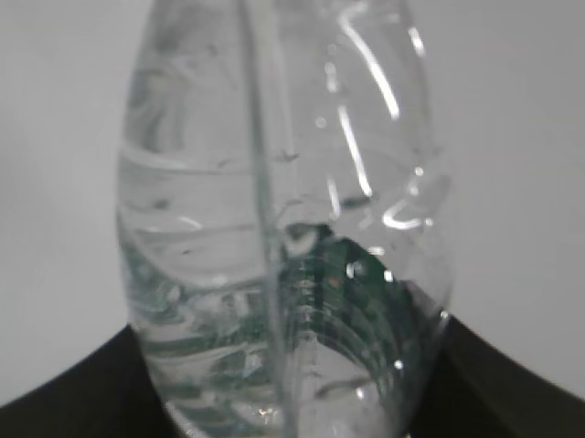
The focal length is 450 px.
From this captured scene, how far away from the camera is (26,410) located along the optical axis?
65mm

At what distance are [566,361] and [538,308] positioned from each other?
1.47 inches

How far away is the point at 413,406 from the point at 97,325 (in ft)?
1.11

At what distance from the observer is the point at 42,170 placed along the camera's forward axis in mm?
348

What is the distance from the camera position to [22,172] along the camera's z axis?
34.7cm

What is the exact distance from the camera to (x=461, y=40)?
307mm

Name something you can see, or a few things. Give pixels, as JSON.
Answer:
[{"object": "bottle", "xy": [284, 228]}]

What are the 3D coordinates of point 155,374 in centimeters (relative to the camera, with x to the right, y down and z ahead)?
(-2.6, 3.2, 8.4)

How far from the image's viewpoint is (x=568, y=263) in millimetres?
290

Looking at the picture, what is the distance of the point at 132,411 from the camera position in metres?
0.07

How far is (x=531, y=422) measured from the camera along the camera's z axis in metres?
0.06

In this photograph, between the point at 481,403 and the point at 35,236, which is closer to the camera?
the point at 481,403

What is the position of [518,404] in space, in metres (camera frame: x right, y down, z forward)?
(0.033, 0.030, 0.066)

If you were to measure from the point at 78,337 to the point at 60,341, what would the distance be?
0.01 m

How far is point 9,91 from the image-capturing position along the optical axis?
0.34 meters

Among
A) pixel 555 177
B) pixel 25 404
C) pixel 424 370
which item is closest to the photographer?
pixel 25 404

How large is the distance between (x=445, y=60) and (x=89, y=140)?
0.27 meters

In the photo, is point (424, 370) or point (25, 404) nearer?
point (25, 404)
